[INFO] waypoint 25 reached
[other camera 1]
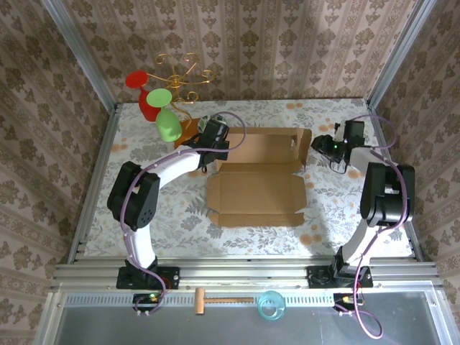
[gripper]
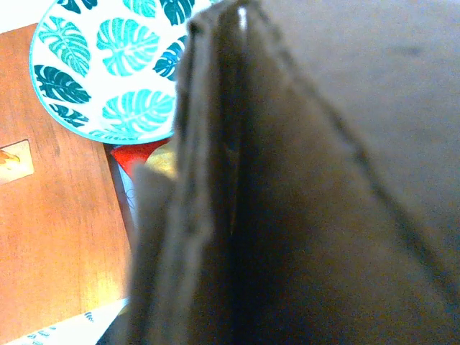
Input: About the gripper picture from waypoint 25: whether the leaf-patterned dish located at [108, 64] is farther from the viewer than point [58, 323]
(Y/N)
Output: Y
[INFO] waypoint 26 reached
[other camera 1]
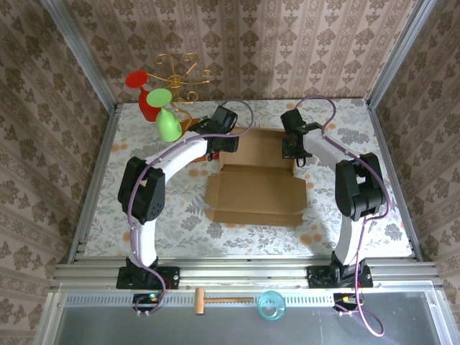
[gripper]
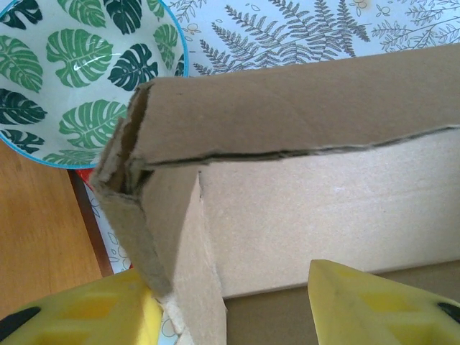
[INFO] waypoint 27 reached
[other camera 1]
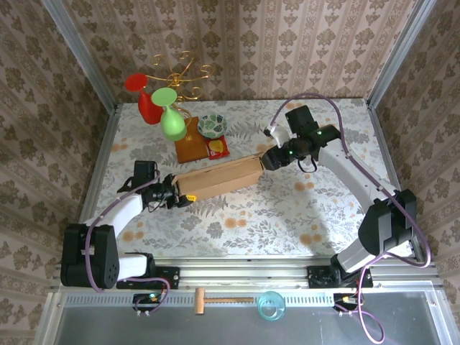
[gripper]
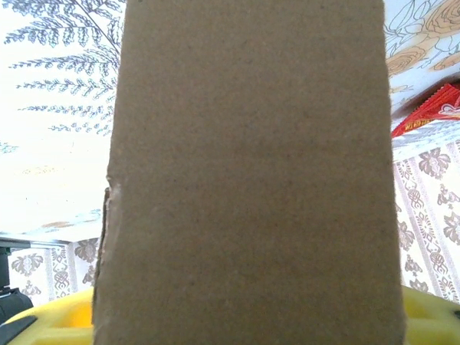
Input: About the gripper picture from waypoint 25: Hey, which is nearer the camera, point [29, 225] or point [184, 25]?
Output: point [29, 225]
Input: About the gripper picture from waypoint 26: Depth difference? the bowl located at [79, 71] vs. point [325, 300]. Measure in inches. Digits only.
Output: 5.0
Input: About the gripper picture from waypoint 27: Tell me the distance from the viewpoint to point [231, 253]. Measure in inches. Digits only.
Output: 2.0
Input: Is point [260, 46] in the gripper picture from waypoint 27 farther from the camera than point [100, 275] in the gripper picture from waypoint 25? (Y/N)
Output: N
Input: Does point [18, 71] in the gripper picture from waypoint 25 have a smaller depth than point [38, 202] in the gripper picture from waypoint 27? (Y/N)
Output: Y
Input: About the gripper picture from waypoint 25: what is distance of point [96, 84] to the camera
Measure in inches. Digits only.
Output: 7.5
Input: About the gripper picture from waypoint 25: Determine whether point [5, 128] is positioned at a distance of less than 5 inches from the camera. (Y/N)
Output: N
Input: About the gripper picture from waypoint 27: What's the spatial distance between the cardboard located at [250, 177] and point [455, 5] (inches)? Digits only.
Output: 5.1
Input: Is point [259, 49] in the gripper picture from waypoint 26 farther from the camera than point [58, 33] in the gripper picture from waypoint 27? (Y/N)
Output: Y
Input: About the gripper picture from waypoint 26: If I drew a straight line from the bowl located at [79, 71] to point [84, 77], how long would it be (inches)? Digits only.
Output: 0.2
